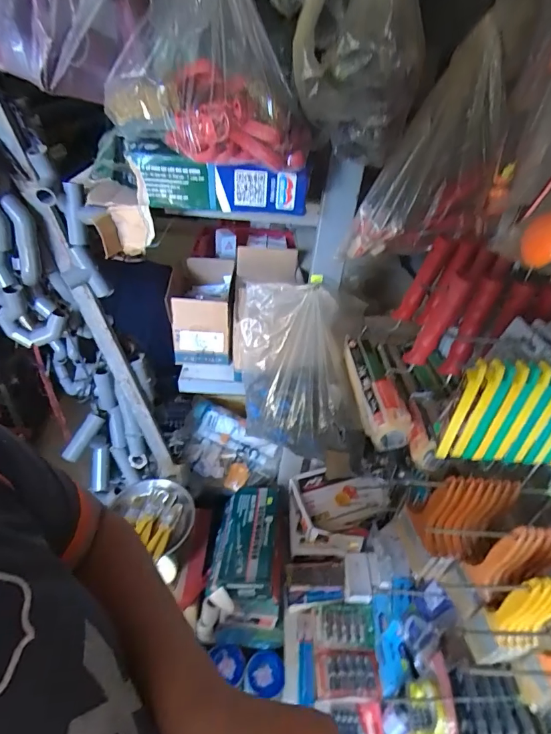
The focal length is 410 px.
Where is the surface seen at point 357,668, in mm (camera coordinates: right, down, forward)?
(189, 696, 936)

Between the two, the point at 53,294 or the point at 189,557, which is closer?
the point at 53,294

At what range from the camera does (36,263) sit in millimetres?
742

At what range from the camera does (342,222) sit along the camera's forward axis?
2.397 ft

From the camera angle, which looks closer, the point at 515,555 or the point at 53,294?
the point at 515,555

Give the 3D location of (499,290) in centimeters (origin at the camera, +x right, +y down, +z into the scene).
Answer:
(28.2, -9.6, 51.2)

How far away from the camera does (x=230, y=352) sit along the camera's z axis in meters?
0.98

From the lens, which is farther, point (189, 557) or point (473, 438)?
point (189, 557)

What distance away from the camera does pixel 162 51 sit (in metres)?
0.51

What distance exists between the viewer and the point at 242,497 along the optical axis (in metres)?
1.13

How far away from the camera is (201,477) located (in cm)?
119.4

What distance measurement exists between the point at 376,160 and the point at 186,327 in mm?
526

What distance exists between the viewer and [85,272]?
749 mm

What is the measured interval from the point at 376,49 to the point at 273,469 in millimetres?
1004

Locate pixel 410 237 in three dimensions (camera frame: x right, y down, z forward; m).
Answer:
(0.234, -0.223, 0.701)

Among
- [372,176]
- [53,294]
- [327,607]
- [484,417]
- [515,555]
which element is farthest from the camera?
[327,607]

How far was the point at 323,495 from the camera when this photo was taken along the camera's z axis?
1.10 m

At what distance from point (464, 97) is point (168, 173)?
1.459 ft

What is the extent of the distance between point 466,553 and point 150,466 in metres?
0.80

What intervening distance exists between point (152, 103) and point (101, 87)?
0.12m

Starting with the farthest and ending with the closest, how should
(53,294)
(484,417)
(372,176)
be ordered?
(53,294), (372,176), (484,417)

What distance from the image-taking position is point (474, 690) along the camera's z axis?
0.56 metres

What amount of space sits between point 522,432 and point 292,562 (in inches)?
31.34
